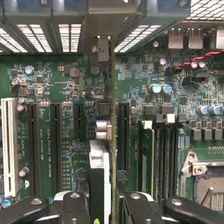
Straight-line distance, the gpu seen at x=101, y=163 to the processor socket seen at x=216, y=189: 16 cm.
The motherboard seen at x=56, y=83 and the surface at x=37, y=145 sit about 6 cm from each other.
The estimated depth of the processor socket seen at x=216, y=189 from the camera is 24 cm.
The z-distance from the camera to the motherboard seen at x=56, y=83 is 20 cm.
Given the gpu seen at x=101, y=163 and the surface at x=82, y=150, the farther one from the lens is the surface at x=82, y=150.
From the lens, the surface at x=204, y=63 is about 21 cm away.
